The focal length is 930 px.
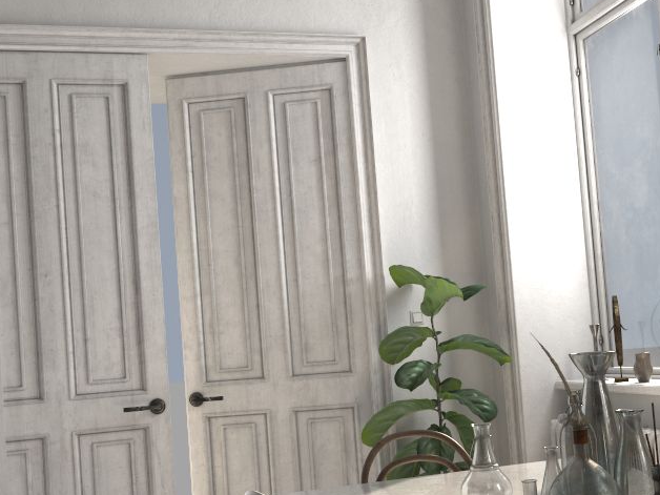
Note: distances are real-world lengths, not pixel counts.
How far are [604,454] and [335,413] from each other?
303 cm

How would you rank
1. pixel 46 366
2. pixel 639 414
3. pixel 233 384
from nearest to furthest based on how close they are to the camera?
1. pixel 639 414
2. pixel 46 366
3. pixel 233 384

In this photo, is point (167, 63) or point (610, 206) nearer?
point (610, 206)

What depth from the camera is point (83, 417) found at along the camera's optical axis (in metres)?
4.71

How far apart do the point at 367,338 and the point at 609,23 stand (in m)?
2.10

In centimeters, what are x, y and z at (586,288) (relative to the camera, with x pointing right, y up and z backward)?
(141, -22, -504)

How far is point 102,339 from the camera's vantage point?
4.79 metres

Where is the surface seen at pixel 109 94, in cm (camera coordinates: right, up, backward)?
(-113, 79, -495)

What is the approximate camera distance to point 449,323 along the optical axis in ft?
17.1

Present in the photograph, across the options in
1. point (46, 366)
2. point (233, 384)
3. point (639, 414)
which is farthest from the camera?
point (233, 384)

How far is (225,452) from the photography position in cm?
518

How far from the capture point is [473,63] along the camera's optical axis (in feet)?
17.5

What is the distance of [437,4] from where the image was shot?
5421 millimetres

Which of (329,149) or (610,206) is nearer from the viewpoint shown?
(610,206)

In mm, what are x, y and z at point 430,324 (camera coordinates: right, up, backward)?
(562, -430, -5182)

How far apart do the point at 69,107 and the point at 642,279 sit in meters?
3.04

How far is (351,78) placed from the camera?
522 cm

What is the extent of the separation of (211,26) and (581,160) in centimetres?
212

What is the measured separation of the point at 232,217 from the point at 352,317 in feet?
2.91

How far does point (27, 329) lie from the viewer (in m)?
4.71

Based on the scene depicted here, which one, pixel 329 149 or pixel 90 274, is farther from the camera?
pixel 329 149

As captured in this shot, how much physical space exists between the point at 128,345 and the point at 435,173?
193cm

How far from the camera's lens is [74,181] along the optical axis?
4.86 meters
